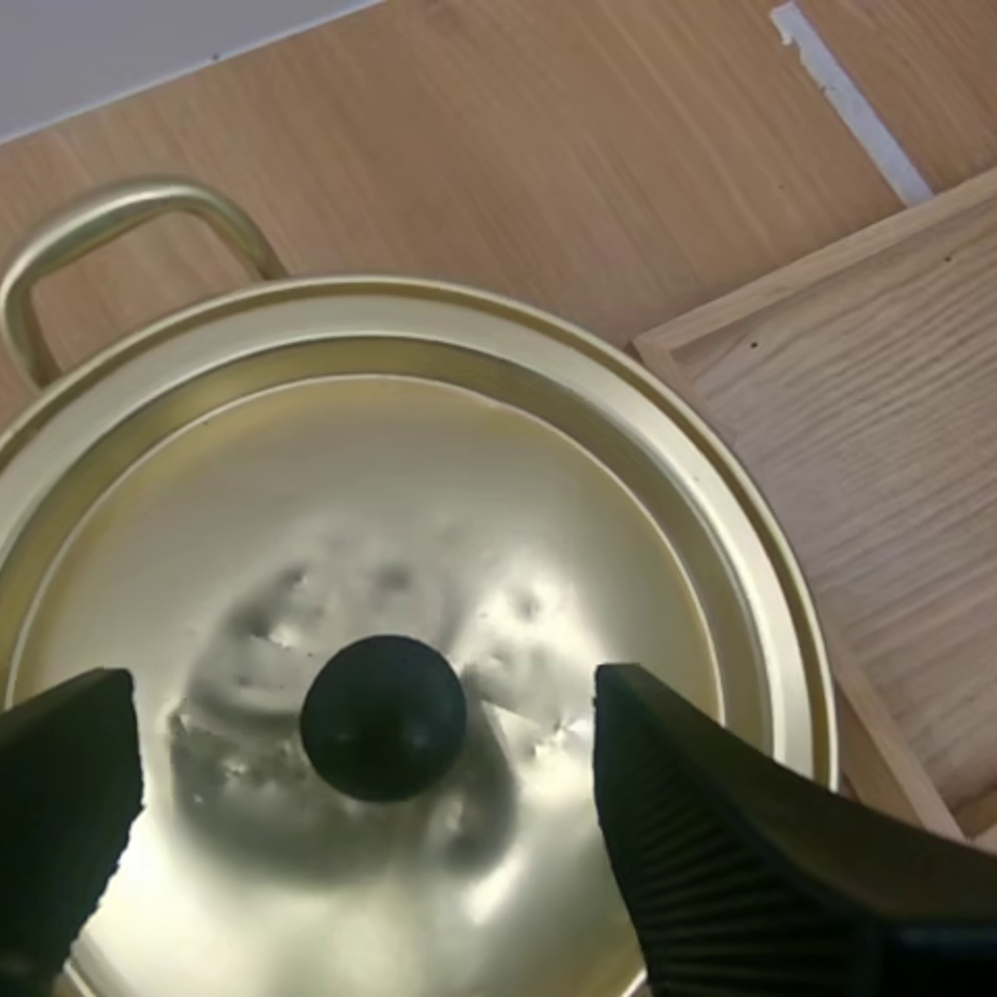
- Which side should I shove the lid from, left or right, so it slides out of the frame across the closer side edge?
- right
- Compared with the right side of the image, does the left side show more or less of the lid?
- more
